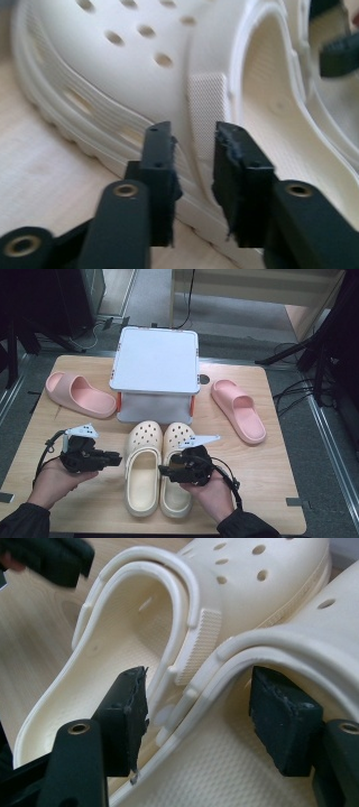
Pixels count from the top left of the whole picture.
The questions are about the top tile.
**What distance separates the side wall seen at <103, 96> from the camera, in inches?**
Roughly 5.5 in.

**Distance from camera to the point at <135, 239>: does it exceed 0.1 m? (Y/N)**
N.

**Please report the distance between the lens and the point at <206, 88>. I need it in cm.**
Roughly 11.7 cm.

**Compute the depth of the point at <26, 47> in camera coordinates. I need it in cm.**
Roughly 15.7 cm.

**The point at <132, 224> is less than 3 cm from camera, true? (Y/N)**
N.

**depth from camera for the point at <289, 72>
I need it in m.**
Roughly 0.163 m.

